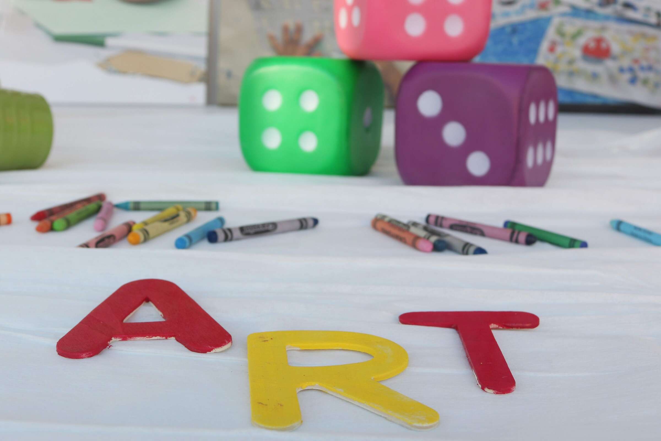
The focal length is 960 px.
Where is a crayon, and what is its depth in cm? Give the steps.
Position in the image: (482, 230)
Edges: (426, 219), (536, 241)
Span in pixels = sqrt((536 - 426)**2 + (241 - 219)**2) = 112 px
Physical span ~ 8.8 cm
Distance from the camera = focal length * physical span / span in pixels = 960 * 8.8 / 112 = 75.4 cm
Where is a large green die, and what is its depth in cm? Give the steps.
Position in the image: (311, 115)
Edges: (238, 113), (382, 116)
Span in pixels = sqrt((382 - 238)**2 + (116 - 113)**2) = 144 px
Physical span ~ 15.1 cm
Distance from the camera = focal length * physical span / span in pixels = 960 * 15.1 / 144 = 100.7 cm
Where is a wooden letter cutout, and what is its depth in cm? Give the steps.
Position in the image: (328, 378)
Edges: (248, 369), (437, 413)
Span in pixels = sqrt((437 - 248)**2 + (413 - 369)**2) = 194 px
Physical span ~ 10.4 cm
Distance from the camera = focal length * physical span / span in pixels = 960 * 10.4 / 194 = 51.5 cm
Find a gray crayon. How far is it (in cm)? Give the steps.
Position in the image: (261, 229)
Edges: (207, 237), (318, 221)
Span in pixels = sqrt((318 - 207)**2 + (237 - 221)**2) = 112 px
Physical span ~ 8.6 cm
Distance from the camera = focal length * physical span / span in pixels = 960 * 8.6 / 112 = 73.7 cm
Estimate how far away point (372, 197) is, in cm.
83.7
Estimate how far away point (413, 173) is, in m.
0.96
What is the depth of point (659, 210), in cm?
83.1
